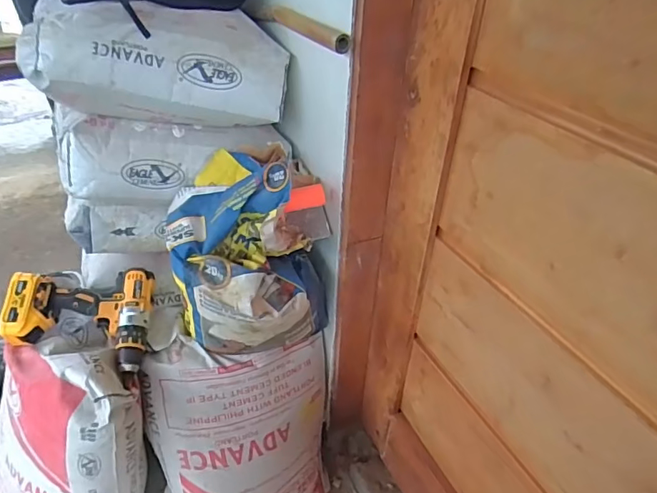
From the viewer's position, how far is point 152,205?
0.831 m

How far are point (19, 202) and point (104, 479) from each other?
1738 mm

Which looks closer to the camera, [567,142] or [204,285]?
[567,142]

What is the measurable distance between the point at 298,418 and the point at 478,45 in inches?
28.01

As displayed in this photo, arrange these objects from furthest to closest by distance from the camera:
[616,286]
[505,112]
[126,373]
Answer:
1. [126,373]
2. [505,112]
3. [616,286]

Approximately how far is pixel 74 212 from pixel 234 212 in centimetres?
32.0

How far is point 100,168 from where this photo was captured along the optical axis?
0.703 metres

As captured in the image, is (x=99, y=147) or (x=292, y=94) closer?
(x=99, y=147)

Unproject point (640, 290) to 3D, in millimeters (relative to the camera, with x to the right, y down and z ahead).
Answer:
(273, 39, 429)

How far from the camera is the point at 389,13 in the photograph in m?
0.595

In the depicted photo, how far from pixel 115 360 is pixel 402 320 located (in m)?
0.494

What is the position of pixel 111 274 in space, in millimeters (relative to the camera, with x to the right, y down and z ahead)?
(-414, 53, 883)

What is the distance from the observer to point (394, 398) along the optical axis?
0.933 meters

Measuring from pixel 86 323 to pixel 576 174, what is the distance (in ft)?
2.641

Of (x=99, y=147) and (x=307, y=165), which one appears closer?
(x=99, y=147)

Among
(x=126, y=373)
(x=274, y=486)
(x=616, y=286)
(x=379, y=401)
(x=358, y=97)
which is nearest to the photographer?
(x=616, y=286)

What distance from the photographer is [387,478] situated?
1041 mm

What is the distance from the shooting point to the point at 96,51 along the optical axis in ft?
2.079

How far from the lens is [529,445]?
24.32 inches

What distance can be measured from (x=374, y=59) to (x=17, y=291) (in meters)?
0.680

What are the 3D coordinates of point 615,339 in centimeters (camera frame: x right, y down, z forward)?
(27.4, 8.9, 46.5)

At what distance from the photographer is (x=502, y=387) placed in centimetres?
63.9

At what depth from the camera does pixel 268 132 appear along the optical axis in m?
0.842
